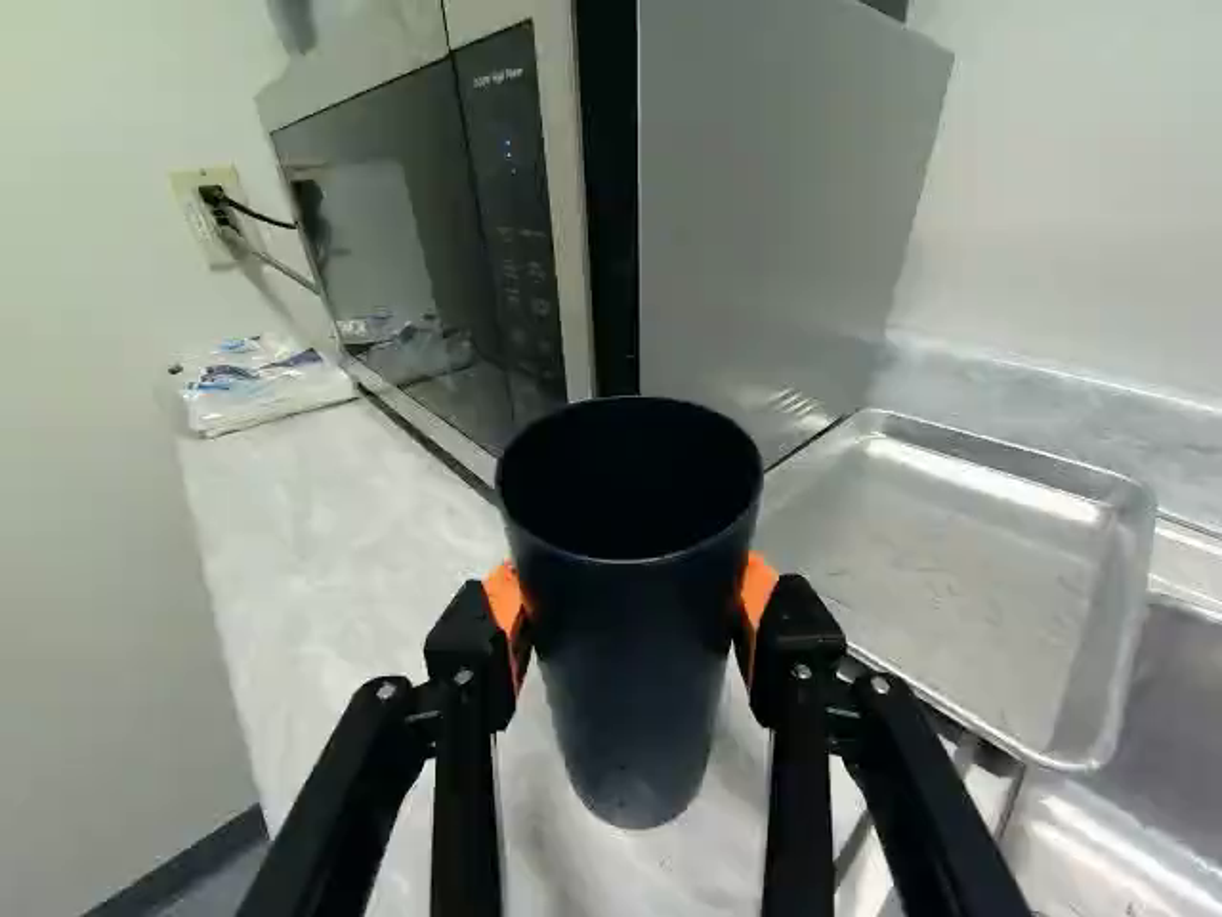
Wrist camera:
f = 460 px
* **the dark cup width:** 6.0 centimetres
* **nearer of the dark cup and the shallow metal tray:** the dark cup
